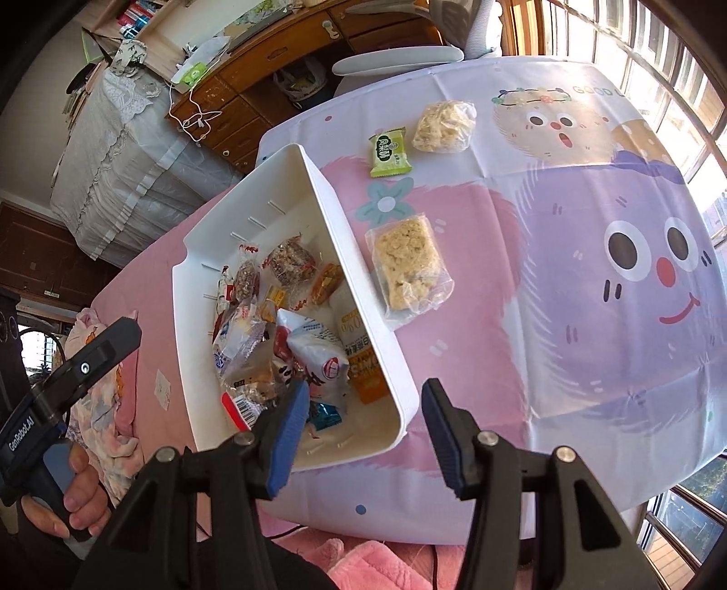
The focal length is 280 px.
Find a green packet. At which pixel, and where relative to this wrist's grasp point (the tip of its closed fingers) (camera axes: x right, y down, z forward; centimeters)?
(389, 151), offset (2.8, -23.1, 16.5)

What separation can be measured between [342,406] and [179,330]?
0.228 m

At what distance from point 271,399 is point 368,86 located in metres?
0.500

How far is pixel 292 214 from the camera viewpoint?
357 mm

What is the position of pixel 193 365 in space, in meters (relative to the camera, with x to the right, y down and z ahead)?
(-0.215, 0.066, 0.297)

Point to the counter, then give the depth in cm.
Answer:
(522, 317), 22.6 cm

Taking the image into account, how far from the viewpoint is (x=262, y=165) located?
277 millimetres

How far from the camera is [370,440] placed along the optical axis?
21.2 cm

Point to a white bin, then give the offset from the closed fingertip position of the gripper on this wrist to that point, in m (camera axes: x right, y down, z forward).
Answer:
(317, 191), offset (-0.044, -0.147, 0.105)

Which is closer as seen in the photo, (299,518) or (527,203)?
(527,203)

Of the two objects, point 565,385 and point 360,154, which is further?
point 360,154

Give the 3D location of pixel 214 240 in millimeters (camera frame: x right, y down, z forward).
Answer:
(-219, -105, 352)

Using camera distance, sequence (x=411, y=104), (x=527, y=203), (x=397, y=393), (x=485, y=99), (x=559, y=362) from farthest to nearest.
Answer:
(x=411, y=104) → (x=485, y=99) → (x=527, y=203) → (x=559, y=362) → (x=397, y=393)

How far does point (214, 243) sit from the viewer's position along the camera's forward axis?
0.358 m

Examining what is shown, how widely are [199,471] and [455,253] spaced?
0.870ft

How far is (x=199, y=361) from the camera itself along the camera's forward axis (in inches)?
12.14

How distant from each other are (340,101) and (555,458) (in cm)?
52.7

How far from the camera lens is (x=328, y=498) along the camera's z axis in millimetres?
267

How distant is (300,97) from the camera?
1122mm

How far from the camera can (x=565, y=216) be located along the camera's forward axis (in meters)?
0.219
